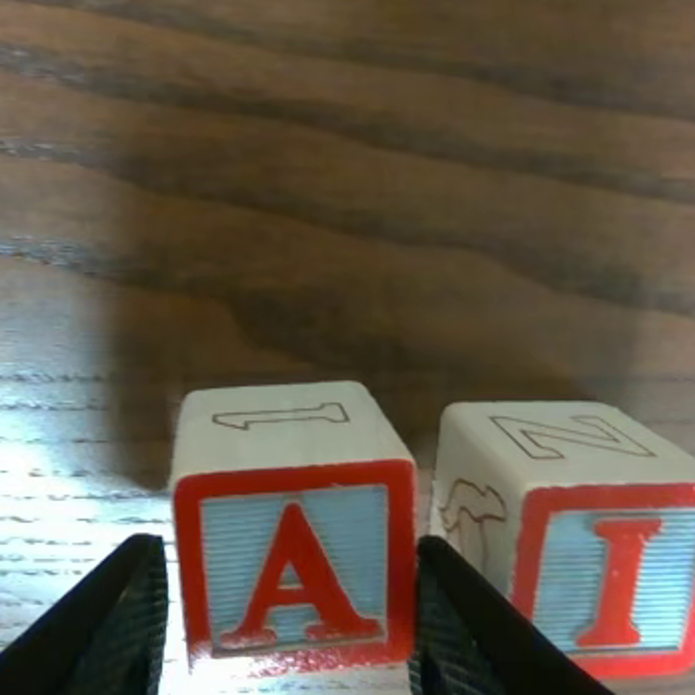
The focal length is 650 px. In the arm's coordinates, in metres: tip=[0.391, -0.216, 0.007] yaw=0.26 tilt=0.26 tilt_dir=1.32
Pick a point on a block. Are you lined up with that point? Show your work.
Block: at (293, 559)
Going straight down, the gripper lands at: (275, 569)
Error right in the picture ~ 0.001 m
Error up in the picture ~ 0.010 m
Picture right, in the arm's axes = (cos(yaw), sin(yaw)) = (cos(0.26), sin(0.26)) = (0.966, 0.257)
Picture up, in the arm's axes = (-sin(yaw), cos(yaw)) = (-0.257, 0.966)
Move = error right * picture right + error up * picture up = 0.001 * (0.966, 0.257) + 0.010 * (-0.257, 0.966) = (-0.002, 0.010) m
Goal = tip + move = (0.391, -0.216) + (-0.002, 0.010) = (0.389, -0.206) m
Distance to move = sqrt((-0.002)**2 + 0.010**2) = 0.010 m
Lined up (within 0.02 m)? 0.010 < 0.02, so yes
